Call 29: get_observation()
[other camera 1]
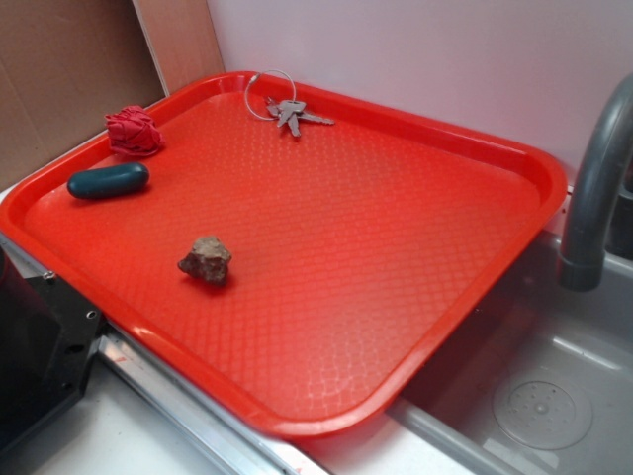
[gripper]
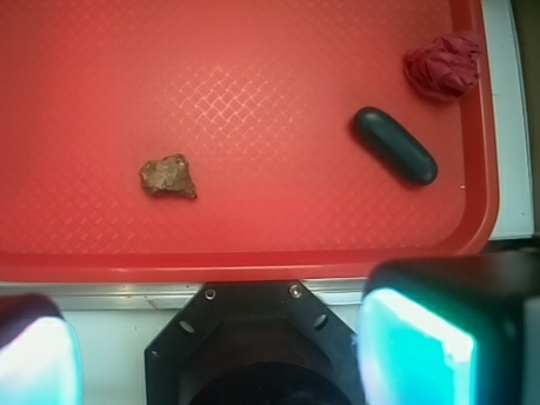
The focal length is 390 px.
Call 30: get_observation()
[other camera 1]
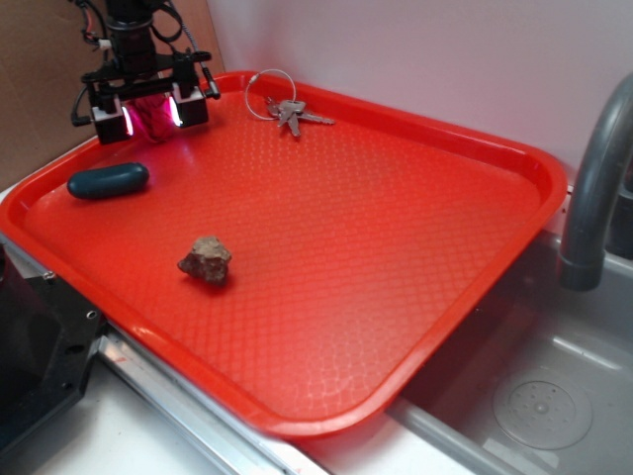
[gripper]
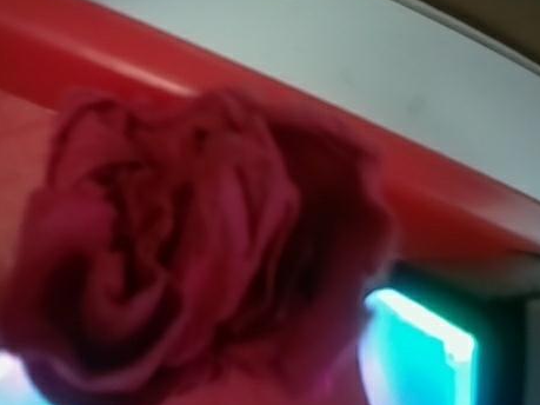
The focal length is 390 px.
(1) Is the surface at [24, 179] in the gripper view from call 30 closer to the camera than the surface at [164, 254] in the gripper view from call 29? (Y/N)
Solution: Y
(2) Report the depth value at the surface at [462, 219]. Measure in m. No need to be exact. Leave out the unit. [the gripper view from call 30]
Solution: 0.08
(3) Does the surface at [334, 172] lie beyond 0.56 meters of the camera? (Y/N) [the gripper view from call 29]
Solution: N
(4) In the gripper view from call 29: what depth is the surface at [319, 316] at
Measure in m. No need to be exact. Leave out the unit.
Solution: 0.28
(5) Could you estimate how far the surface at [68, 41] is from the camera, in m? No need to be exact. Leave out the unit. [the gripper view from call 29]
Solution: 0.27
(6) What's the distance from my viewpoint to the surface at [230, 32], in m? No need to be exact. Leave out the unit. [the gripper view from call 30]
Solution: 0.09
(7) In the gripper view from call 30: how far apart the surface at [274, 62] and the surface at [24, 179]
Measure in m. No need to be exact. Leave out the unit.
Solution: 0.06
